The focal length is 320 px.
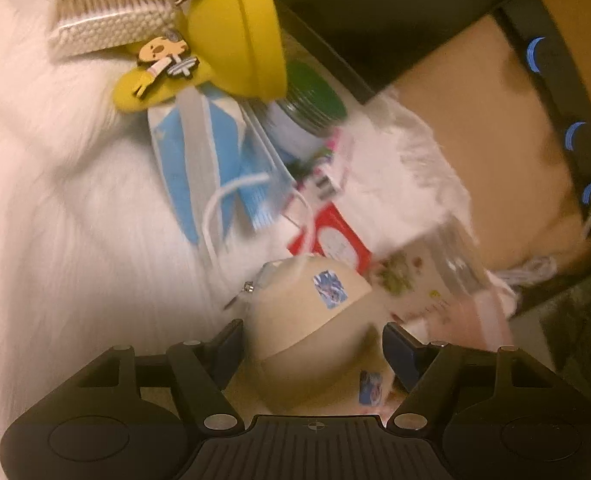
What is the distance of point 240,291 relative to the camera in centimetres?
18.4

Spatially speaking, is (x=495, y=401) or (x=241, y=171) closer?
(x=495, y=401)

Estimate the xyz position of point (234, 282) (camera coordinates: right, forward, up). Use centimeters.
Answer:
(-3.6, 18.5, -2.5)

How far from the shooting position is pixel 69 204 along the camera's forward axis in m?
0.129

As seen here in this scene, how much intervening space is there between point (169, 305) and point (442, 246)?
0.209 m

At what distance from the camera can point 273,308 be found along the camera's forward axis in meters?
0.132

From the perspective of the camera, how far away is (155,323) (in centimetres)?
13.7

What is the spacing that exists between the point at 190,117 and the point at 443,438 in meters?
0.143

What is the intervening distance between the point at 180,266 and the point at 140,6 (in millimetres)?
151

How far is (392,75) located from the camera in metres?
0.255

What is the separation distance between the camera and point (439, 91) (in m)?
0.375

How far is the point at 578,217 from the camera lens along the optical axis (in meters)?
0.431

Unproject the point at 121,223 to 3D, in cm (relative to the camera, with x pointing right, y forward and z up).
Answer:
(-9.0, 14.9, 0.9)

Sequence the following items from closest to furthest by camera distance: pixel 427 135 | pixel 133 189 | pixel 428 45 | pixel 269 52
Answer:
pixel 269 52 → pixel 133 189 → pixel 428 45 → pixel 427 135

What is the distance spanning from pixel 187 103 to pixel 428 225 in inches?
15.85

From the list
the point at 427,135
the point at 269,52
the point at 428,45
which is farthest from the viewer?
the point at 427,135

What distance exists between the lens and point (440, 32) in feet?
0.728

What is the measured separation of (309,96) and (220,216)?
4.12 inches

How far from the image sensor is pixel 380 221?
38.2 cm

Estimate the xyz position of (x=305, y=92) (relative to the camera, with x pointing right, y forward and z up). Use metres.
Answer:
(0.006, 0.204, 0.101)

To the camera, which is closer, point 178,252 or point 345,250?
point 178,252

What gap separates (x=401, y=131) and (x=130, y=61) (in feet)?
1.007

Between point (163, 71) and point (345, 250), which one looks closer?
point (163, 71)
